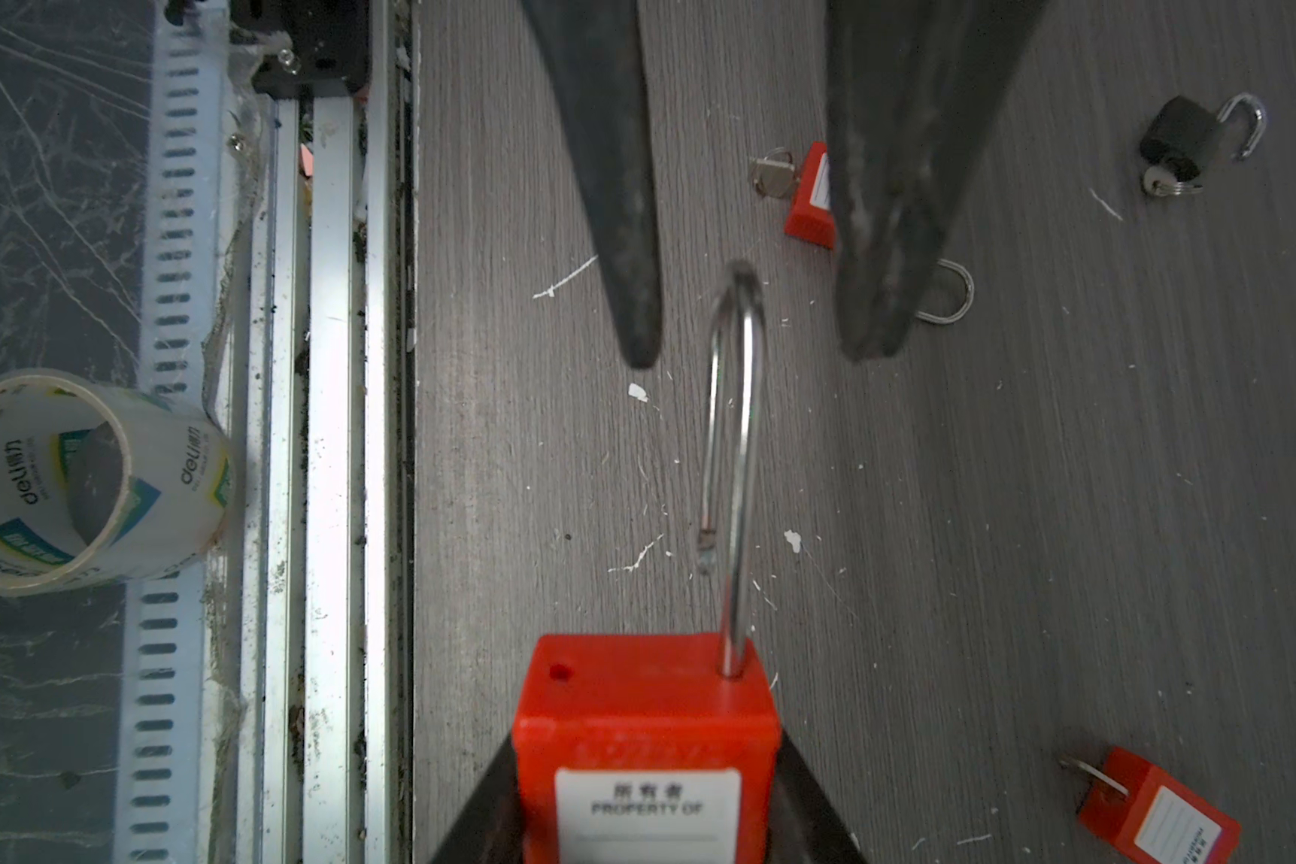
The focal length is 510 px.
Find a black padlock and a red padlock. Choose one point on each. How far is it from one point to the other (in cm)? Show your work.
Black padlock: pixel (1180, 142), depth ≈ 26.3 cm
Red padlock: pixel (1145, 813), depth ≈ 22.1 cm
Offset across the image ≈ 30.5 cm
Depth offset = 26.3 − 22.1 = 4.2 cm
Straight-line distance = √(offset across the image² + depth offset²) = √(30.5² + 4.2²) = 30.8 cm
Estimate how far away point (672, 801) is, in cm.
7.5
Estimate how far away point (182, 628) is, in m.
0.247
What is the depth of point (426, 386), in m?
0.265
